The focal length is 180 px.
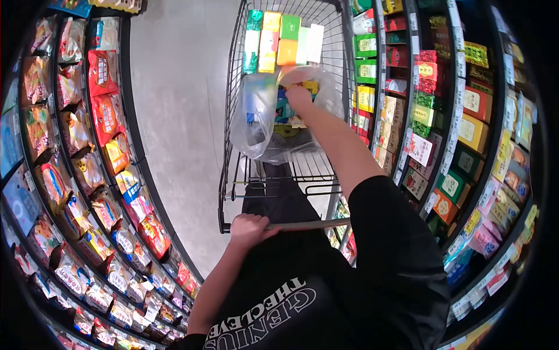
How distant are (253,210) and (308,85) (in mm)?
670

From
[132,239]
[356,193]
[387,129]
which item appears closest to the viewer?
[356,193]

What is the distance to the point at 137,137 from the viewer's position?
112.7 centimetres

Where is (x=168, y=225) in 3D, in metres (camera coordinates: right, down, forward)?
(-1.020, 0.604, 1.511)

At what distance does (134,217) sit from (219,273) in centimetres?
117.8

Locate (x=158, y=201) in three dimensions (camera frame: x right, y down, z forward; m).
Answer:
(-1.047, 0.344, 1.407)

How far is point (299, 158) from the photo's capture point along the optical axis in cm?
58.4

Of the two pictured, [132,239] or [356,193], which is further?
[132,239]

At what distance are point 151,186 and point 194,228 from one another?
61.9 cm

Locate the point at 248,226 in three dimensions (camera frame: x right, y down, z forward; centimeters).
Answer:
(-5.7, 16.2, 45.0)

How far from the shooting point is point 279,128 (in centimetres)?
70.8

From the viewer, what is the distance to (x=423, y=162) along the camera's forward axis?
542mm

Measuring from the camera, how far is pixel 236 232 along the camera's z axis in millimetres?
453

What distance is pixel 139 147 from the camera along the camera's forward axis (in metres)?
1.17

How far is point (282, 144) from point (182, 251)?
1.83 m

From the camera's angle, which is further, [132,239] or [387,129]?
[132,239]

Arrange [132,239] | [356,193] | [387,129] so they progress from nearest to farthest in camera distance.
[356,193], [387,129], [132,239]

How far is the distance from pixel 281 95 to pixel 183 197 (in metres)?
1.25

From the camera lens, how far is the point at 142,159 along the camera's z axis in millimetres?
1169

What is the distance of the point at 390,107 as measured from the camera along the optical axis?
74.1cm

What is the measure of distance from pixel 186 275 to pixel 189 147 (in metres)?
1.56

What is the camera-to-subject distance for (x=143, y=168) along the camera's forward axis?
1.19m
